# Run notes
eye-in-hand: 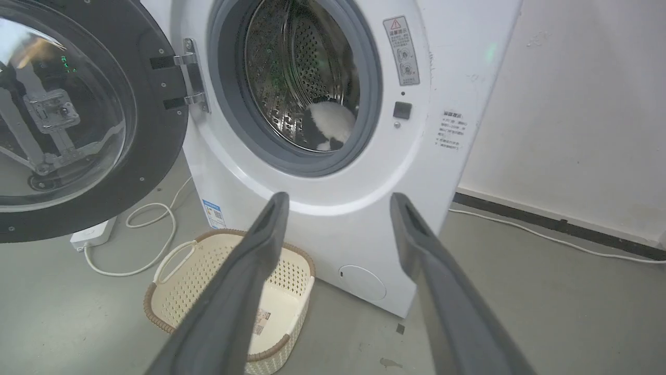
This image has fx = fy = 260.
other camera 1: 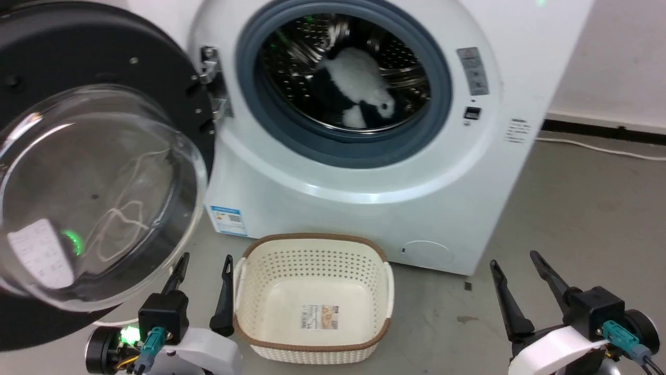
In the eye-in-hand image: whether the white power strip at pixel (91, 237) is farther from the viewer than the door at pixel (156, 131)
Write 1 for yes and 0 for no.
1

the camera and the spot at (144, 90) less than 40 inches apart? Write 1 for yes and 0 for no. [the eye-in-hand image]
1

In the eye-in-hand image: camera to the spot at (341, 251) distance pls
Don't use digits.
twenty-one inches

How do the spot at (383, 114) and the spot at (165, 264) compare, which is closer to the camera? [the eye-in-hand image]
the spot at (383, 114)

